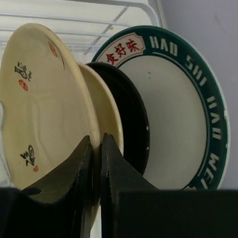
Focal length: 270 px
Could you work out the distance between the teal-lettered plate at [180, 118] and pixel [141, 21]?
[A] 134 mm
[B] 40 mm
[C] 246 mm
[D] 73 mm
[C]
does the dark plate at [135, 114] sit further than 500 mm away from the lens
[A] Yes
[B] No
[B]
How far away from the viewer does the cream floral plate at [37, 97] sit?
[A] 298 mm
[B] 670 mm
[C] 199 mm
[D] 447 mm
[C]
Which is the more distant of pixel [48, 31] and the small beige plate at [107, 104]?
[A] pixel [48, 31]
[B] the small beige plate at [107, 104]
[B]
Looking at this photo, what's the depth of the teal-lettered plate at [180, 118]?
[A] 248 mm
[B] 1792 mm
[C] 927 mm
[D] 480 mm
[A]
